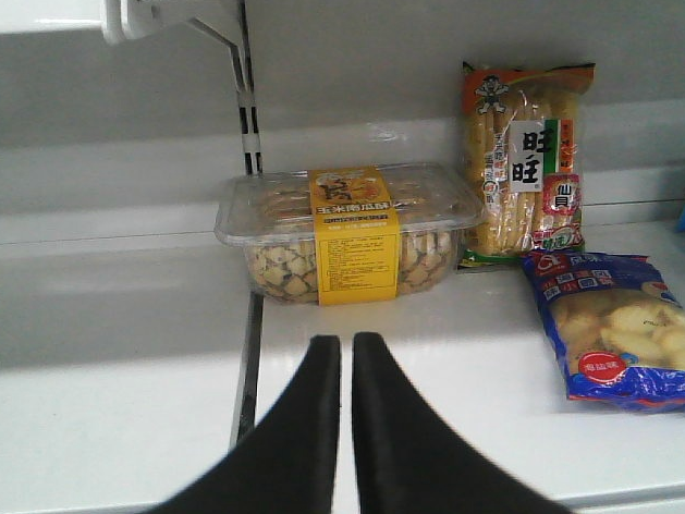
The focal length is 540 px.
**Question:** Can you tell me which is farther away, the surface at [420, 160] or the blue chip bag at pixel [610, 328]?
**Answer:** the surface at [420, 160]

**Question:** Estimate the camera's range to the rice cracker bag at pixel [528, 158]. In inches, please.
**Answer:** 21 inches

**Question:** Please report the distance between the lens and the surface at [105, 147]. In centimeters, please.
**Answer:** 57 centimeters

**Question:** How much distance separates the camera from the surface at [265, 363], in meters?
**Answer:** 0.44 meters

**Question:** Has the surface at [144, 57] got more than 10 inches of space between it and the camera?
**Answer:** yes

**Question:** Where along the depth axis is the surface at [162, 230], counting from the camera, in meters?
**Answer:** 0.62 meters

